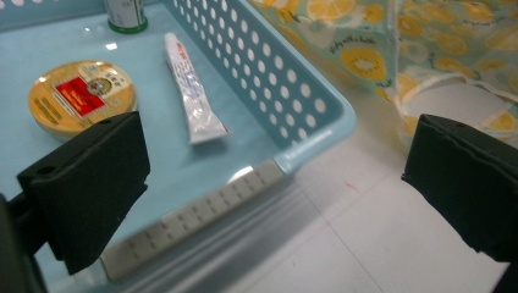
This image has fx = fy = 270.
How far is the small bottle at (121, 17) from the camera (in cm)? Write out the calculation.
True size ≈ 3.5 cm
Edge pixels: (108, 17), (145, 17)
Size in pixels = 145 − 108 = 37 px
Distance = focal length × true size / size in pixels = 270 × 3.5 / 37 = 25.5 cm
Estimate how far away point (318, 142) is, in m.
0.14
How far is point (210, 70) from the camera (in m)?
0.27
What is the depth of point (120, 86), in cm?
20.6
